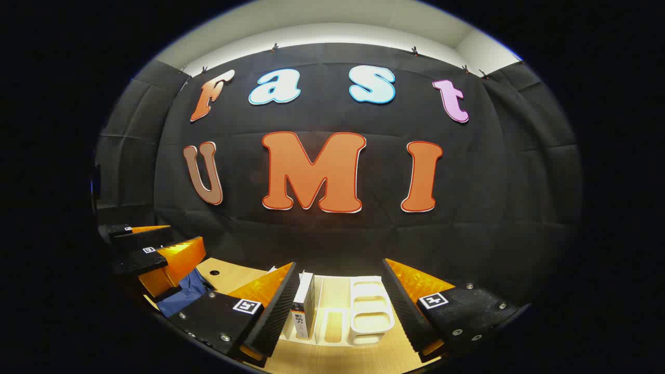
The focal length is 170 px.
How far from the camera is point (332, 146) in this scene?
52.9 centimetres

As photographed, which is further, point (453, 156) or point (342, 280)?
point (453, 156)

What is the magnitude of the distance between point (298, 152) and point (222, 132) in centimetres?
36.7

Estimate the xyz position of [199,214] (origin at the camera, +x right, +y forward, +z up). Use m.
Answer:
(-0.646, 0.607, -0.127)

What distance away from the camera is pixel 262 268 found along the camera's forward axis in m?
0.682

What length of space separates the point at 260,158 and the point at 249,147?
69 mm

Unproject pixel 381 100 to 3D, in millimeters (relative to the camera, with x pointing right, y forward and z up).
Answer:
(175, 511, 376)

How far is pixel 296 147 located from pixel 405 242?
0.585 meters

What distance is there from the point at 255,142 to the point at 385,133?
1.515 feet

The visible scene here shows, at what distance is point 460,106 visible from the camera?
19.52 inches

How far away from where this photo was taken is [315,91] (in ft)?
1.693

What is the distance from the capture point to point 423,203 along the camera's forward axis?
1.848 ft

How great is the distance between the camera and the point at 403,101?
50.8 cm

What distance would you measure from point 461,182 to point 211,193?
1.048m

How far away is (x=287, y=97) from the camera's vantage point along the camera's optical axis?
52.3 centimetres

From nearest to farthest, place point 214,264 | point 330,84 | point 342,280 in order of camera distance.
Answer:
point 342,280 → point 330,84 → point 214,264

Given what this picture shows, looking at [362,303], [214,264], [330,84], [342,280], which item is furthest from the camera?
[214,264]

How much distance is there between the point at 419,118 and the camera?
514 mm

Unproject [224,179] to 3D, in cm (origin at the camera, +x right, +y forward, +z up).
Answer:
(-43.4, 56.6, 5.3)

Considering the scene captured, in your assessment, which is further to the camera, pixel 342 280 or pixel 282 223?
pixel 282 223

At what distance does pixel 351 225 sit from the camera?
0.599m

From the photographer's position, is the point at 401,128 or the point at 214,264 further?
the point at 214,264

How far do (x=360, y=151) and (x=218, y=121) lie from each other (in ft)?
1.996
